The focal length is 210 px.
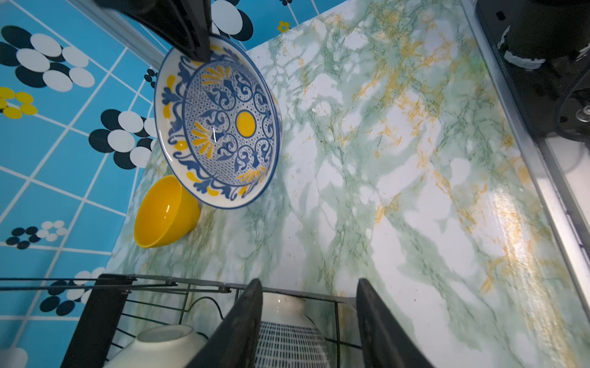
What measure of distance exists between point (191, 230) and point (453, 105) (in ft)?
1.39

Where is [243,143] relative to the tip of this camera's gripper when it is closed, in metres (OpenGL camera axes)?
(-0.057, 0.077, -0.097)

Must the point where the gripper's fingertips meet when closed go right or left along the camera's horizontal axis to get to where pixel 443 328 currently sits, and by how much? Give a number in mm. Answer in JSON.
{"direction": "right", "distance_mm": 117}

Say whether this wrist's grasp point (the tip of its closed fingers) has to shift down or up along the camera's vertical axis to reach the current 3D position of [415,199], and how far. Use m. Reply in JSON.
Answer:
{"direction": "up", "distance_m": 0.025}

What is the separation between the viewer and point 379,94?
29.1 cm

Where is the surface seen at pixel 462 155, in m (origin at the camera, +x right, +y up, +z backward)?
(0.165, 0.017, -0.217)

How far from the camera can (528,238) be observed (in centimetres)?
17.3

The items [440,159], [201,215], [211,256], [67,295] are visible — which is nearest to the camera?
[440,159]

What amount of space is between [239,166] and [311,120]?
17.2cm

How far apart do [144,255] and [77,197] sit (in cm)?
22.1

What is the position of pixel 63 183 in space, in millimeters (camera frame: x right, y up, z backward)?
(-511, -21, -437)

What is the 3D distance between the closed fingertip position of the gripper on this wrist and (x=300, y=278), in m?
0.16

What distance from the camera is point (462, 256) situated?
0.19m

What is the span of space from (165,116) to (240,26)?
0.48 metres

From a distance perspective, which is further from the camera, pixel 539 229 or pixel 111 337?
pixel 111 337

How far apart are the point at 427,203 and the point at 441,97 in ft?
0.41

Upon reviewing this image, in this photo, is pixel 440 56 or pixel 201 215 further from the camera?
pixel 201 215

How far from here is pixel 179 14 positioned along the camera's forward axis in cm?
12.7

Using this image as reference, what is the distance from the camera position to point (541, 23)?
0.18m

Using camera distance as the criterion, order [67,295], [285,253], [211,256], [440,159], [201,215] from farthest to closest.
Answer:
[67,295] → [201,215] → [211,256] → [285,253] → [440,159]

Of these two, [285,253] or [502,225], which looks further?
[285,253]

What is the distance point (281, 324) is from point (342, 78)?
0.32 m

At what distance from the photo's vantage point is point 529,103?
196 millimetres

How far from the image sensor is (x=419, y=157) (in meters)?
0.23

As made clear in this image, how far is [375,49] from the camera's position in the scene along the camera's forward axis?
0.33 metres

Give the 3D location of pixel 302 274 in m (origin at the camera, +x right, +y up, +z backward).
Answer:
(-0.003, -0.113, -0.246)

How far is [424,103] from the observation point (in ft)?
0.84
